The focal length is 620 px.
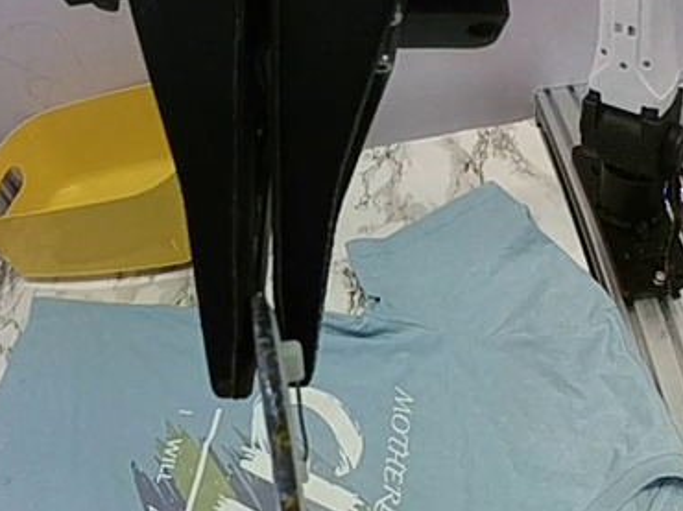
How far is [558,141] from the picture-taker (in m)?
0.63

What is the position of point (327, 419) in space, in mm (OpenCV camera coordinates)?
(-10, 129, 480)

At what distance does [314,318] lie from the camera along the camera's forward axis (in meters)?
0.10

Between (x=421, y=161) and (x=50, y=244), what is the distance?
1.348 feet

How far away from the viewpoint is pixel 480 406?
1.492 ft

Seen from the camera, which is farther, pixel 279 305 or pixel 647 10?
pixel 647 10

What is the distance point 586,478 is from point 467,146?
1.258 feet

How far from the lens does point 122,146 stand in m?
0.76

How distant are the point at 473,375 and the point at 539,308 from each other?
0.08m

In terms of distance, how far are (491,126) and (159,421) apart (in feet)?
1.68

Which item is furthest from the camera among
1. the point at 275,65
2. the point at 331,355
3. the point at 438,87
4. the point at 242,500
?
the point at 438,87

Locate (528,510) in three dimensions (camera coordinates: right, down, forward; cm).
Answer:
(12.9, 17.5, 39.1)

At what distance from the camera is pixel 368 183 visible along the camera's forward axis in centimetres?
65.9

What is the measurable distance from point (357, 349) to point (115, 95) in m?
0.44

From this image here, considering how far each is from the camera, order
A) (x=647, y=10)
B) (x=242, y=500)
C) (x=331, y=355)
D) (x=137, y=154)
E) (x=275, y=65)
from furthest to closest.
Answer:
1. (x=137, y=154)
2. (x=331, y=355)
3. (x=242, y=500)
4. (x=647, y=10)
5. (x=275, y=65)

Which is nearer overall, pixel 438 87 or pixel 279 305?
pixel 279 305

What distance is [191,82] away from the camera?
0.271ft

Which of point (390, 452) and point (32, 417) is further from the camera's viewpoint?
point (32, 417)

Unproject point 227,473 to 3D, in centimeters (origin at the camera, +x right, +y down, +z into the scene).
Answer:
(-8.8, 17.2, 46.6)

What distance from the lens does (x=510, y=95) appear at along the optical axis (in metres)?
0.71

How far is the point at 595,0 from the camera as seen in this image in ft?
2.02

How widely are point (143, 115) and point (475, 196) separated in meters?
0.41

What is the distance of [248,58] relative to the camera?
82mm
